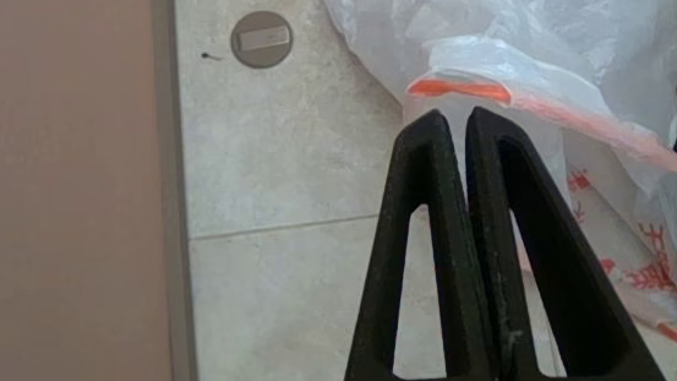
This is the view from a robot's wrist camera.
> Where along the depth axis is pixel x=359, y=113, counting from the camera?
Looks like 28.0 inches.
> camera to pixel x=606, y=4 distance pls
It's 20.4 inches away.
> Compared with pixel x=252, y=108, is pixel x=456, y=49 closer to the camera? Write 1 for yes and 0 for no.
1
> Estimate the camera's range to pixel x=71, y=65.
Depth: 20.0 inches.
> How much distance separates the camera from pixel x=164, y=212?
It's about 24.4 inches away.
> Estimate depth: pixel x=137, y=185.
Somewhere near 22.7 inches.
